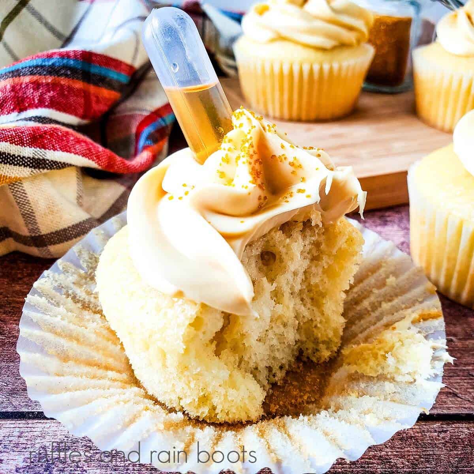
The pleated paper liner near (x=302, y=85) or the frosting swirl near (x=228, y=209): which one is farther away from the camera?
[1] the frosting swirl [2] the pleated paper liner
[2]

What's the pipette with amber liquid near (x=187, y=79)'s width?
1.4 centimetres.

Depth to the pipette with amber liquid near (x=187, y=79), please.
[1] 14.4 centimetres [2] 21.1 centimetres
[2]

What's the spatial distance between the pleated paper liner near (x=302, y=85) and the pipette with amber liquid near (x=187, y=79)?
[1] 28.7 centimetres [2] 7.8 centimetres [3] 14.9 centimetres
[3]

The frosting swirl near (x=228, y=209) — how wide is it in reality?
[1] 2.7 centimetres [2] 25.2 centimetres [3] 11.9 centimetres [4] 5.7 centimetres
[4]

